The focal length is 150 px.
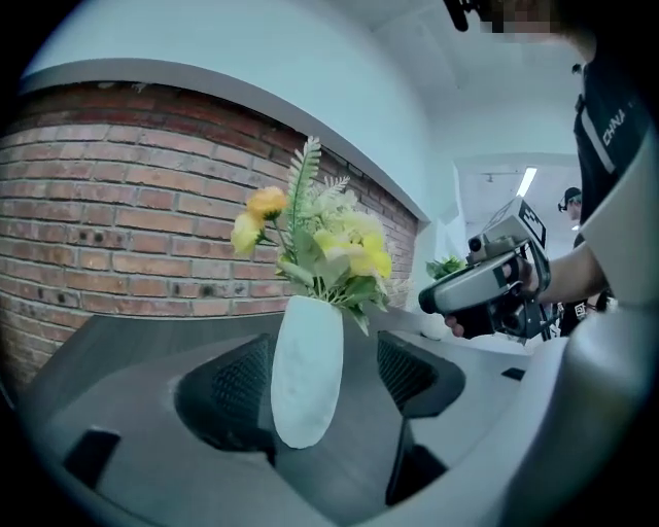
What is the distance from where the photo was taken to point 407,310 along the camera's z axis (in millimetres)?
1387

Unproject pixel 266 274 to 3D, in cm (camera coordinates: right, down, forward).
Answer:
(-21.5, 4.5, 50.9)

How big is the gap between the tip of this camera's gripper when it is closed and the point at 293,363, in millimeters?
51

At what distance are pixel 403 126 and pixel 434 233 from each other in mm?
943

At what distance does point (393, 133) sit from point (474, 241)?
947 millimetres

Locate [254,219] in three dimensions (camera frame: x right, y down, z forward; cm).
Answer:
(-7.1, -4.0, 13.8)

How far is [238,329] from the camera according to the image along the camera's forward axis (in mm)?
389

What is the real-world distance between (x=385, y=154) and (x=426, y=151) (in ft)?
3.122

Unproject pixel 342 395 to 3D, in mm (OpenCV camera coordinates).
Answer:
(24, 248, 233)

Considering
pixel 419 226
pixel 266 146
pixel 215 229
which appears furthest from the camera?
pixel 419 226

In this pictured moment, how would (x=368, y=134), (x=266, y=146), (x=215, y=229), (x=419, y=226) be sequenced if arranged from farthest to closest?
(x=419, y=226) → (x=368, y=134) → (x=266, y=146) → (x=215, y=229)

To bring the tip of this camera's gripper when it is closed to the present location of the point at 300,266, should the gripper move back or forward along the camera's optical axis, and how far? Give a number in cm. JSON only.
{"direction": "forward", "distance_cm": 2.3}

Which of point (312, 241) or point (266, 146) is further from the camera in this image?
point (266, 146)

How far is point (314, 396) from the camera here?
113mm

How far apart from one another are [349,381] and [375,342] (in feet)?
0.655

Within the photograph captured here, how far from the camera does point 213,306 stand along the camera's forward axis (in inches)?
15.86

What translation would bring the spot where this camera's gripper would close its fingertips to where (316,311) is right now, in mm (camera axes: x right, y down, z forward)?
(-18, -13, 12)

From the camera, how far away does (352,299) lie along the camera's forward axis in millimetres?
133

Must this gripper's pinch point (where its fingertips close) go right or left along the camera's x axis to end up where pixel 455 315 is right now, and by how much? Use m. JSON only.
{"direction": "right", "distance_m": 0.135}

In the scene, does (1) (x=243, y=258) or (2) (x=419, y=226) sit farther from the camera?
(2) (x=419, y=226)

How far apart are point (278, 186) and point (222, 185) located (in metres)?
0.184

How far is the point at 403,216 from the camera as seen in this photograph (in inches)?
45.27

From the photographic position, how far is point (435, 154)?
1.245 meters

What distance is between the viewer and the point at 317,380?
0.379 ft

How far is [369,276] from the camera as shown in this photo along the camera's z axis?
13.3 cm

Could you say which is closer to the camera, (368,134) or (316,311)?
(316,311)

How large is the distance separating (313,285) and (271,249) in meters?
0.427
